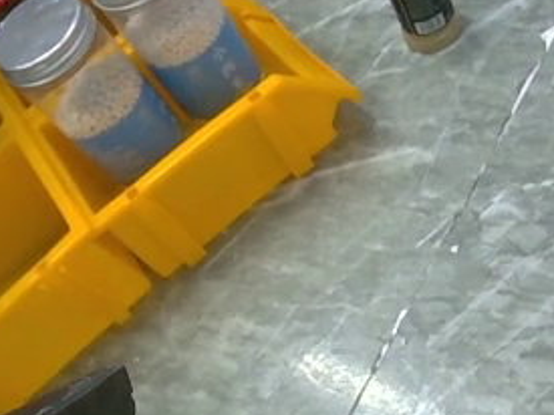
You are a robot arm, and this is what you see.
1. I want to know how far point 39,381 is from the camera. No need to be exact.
Its depth is about 51 cm.
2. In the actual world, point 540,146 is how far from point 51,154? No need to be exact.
Around 30 cm.
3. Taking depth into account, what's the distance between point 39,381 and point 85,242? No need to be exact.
11 cm or so.
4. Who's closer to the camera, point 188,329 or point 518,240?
Going with point 518,240.
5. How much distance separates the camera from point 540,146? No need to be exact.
Point 540,146 sits about 46 cm away.
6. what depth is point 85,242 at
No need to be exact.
About 46 cm.
